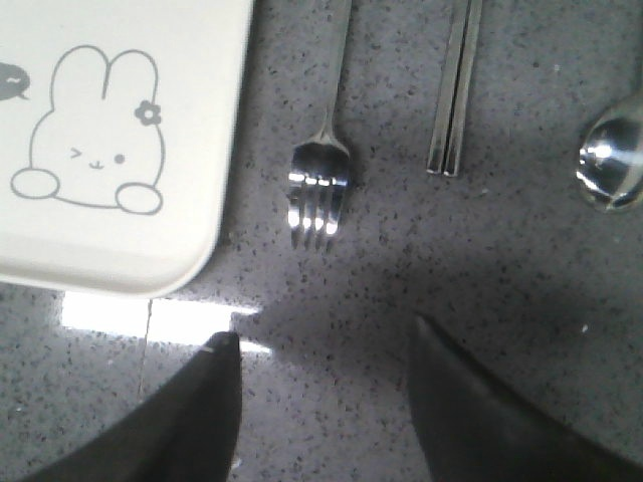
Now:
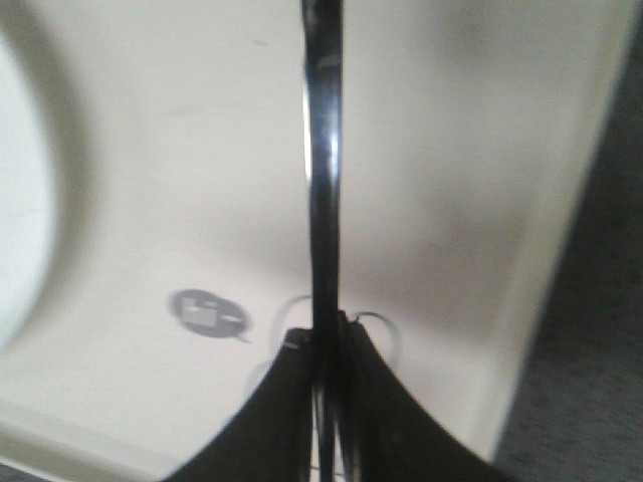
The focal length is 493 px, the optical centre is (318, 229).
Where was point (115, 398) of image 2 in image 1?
out of view
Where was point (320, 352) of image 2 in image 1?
on the gripper
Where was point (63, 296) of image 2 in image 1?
out of view
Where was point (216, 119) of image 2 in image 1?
out of view
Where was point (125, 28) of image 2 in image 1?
out of view
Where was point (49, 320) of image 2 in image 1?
out of view
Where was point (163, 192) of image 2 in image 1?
out of view
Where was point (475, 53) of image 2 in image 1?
out of view
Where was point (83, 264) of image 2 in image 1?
out of view
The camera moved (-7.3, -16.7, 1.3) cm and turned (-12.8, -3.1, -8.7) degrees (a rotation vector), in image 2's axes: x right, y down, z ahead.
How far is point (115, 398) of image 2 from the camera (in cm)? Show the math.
Match in image 1: out of view, so can't triangulate
Depth by eye ≈ 20.3 cm
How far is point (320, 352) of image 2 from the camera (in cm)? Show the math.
Match in image 1: it moves with the camera, so can't triangulate
Depth by eye ≈ 9.9 cm
